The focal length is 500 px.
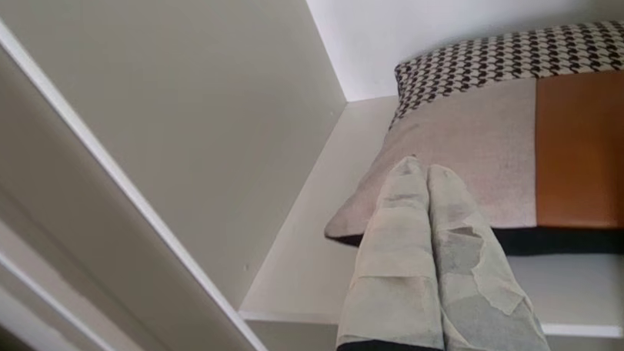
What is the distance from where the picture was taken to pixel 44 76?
444 mm

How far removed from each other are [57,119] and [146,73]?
9.5cm

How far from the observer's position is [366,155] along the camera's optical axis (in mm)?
775

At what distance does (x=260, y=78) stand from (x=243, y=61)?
0.03 metres

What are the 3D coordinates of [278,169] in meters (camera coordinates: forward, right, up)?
(0.676, -0.042, 0.007)

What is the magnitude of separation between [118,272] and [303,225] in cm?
25.1

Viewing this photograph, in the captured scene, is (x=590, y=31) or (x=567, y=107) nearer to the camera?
(x=567, y=107)

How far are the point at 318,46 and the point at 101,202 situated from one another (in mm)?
419

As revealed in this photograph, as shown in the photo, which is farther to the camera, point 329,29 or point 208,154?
point 329,29

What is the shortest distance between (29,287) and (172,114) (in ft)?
0.69

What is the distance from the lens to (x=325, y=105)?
2.560 ft

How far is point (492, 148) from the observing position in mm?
471

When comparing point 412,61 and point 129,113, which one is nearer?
point 129,113

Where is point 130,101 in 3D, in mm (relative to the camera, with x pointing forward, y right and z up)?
(505, -172, 70)

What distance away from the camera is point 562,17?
0.67 m

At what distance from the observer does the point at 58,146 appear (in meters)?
0.47

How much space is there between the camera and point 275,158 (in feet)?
2.20

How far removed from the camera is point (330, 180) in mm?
744

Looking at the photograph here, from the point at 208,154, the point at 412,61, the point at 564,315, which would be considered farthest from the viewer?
the point at 412,61

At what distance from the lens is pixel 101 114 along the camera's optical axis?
0.48 metres

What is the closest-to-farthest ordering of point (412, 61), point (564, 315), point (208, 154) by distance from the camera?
point (564, 315) < point (208, 154) < point (412, 61)

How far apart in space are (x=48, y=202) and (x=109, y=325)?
13.6 cm

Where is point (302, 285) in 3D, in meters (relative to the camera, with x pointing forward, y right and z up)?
(0.608, -0.010, -0.137)
